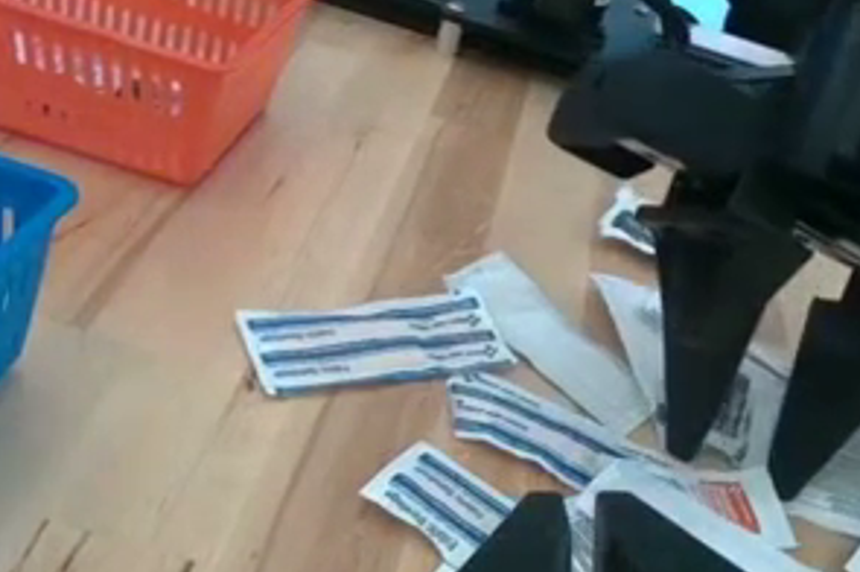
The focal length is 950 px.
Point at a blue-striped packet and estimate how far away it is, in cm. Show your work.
Pixel: (406, 339)
Edges: (248, 354), (501, 334)
Span in the image = √((501 - 248)² + (354 - 334)²) = 254 px
True span ≈ 9.0 cm
Distance = focal length × true span / span in the image = 950 × 9.0 / 254 = 33.7 cm
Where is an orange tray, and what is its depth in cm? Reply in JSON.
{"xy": [62, 21], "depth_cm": 32.1}
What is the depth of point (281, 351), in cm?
30.6
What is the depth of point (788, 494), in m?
0.314
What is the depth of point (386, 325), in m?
0.331
